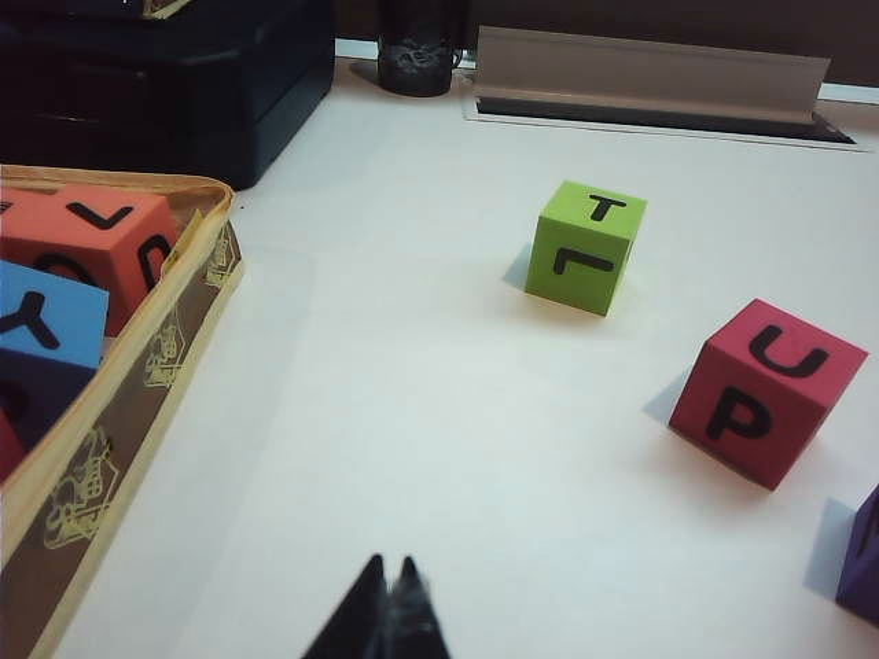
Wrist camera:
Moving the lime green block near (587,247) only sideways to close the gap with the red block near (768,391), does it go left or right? right
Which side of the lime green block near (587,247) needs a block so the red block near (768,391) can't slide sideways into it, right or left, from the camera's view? right
